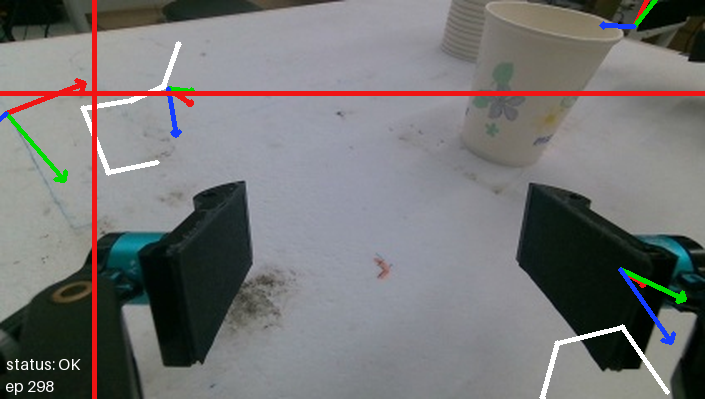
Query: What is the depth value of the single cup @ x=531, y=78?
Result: It's about 190mm away.
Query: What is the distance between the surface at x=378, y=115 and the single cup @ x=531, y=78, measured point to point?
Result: 106mm or so.
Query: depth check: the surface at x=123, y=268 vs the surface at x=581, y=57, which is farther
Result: It's the surface at x=581, y=57.
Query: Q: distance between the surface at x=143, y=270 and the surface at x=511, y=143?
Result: Best guess: 210mm.
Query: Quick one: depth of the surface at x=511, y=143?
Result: I'd estimate 219mm.
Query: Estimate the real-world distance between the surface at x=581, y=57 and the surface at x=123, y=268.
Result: Straight line: 209mm.
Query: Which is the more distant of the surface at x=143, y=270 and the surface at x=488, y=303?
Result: The surface at x=488, y=303 is the farther one.
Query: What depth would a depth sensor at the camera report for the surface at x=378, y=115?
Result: About 264mm from the camera.
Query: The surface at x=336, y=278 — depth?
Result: Approximately 150mm.
